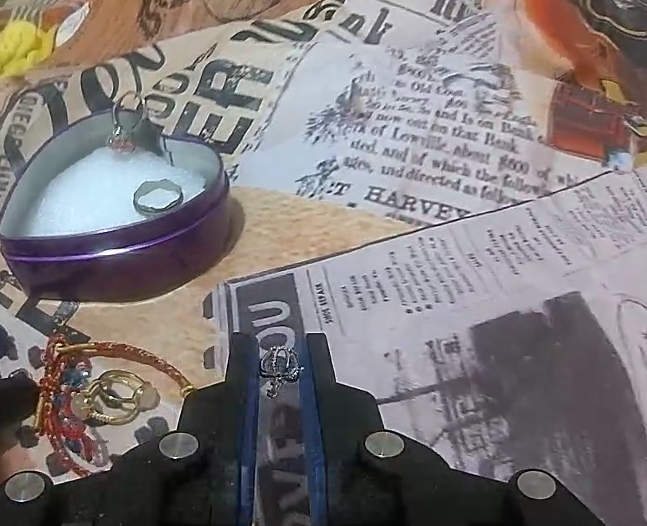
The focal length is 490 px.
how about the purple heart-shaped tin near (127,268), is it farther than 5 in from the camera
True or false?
True
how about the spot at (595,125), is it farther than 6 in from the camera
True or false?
True
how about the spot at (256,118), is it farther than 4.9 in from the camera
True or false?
True
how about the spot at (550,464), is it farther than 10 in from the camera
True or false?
False
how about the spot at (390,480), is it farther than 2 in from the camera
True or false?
True
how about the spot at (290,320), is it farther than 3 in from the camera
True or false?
True
